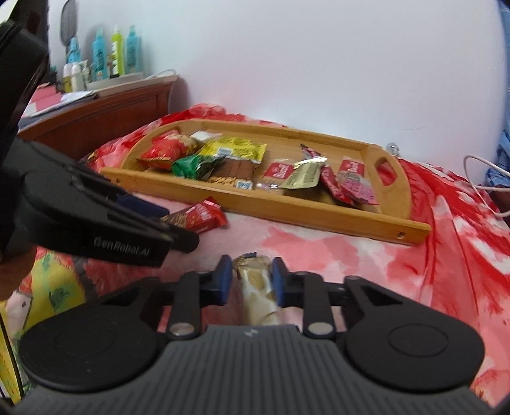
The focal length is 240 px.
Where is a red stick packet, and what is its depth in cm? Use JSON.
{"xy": [206, 215], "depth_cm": 21.3}
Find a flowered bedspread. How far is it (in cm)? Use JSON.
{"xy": [431, 278], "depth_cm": 15.3}
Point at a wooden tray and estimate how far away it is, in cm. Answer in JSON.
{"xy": [386, 221], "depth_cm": 19.3}
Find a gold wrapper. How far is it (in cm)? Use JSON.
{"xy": [254, 274], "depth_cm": 13.0}
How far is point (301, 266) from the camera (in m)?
0.183
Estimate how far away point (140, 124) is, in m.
0.574
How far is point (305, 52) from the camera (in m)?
0.499
